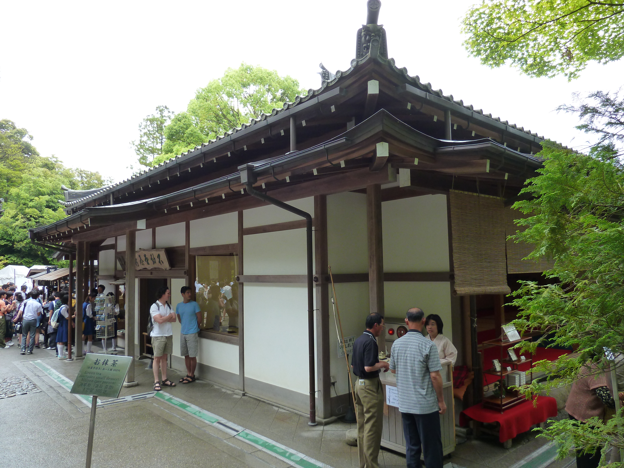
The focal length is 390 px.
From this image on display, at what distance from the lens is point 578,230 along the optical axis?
2.43 meters

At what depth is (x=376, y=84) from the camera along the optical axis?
381 centimetres

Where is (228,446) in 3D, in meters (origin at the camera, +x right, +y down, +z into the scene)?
(-1.03, 2.63, 4.82)

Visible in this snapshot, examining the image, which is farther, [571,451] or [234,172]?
[234,172]

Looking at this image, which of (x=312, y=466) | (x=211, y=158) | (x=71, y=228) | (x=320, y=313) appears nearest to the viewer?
(x=312, y=466)

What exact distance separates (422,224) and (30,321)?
12067 millimetres

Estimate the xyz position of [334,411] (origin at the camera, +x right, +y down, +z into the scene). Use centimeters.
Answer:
(31, 248, 543)

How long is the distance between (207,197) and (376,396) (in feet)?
11.8

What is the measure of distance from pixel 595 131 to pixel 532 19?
4424 mm

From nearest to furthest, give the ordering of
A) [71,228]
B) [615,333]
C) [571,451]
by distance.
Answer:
[615,333]
[571,451]
[71,228]

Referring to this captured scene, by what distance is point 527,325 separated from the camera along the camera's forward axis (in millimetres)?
2549

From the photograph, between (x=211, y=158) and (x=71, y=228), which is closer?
(x=211, y=158)

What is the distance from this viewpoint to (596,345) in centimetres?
214

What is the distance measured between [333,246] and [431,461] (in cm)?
291

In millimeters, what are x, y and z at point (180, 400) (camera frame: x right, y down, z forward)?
(-2220, 2823, 6594)

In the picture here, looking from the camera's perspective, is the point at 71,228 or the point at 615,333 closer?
the point at 615,333

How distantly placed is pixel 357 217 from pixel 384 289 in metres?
1.19

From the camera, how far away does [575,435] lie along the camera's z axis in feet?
7.14

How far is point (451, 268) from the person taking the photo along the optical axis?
516 cm

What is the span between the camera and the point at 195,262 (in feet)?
27.0

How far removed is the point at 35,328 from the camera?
11.7 meters

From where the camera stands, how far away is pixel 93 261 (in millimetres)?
15594

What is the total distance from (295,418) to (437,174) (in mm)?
3902
